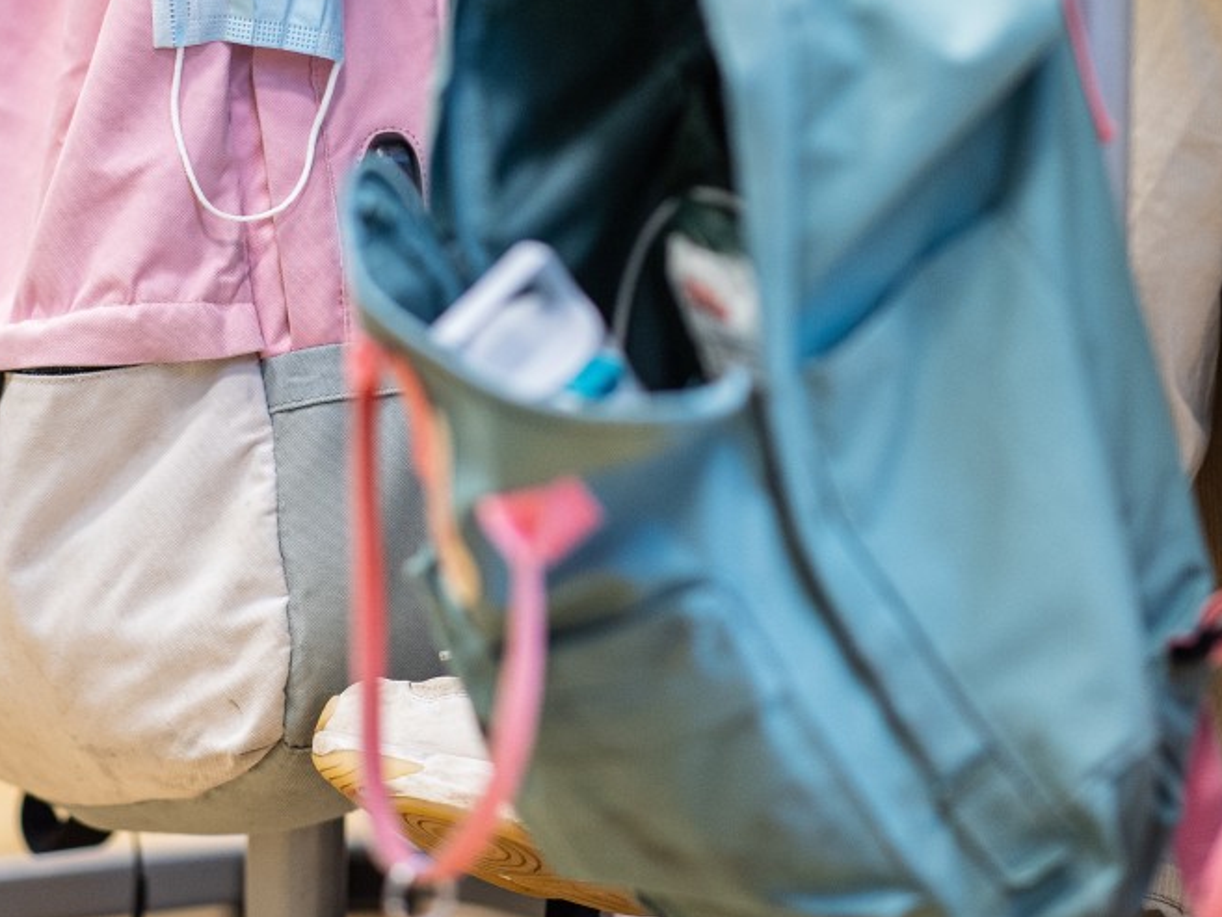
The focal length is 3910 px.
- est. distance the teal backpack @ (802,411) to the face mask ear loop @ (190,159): 0.36 m
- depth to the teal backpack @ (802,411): 1.08 m
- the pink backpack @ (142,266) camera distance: 1.38 m
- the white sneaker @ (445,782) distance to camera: 1.33 m
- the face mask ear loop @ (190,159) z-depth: 1.38 m
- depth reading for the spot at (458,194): 1.20 m
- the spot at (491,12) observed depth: 1.20 m
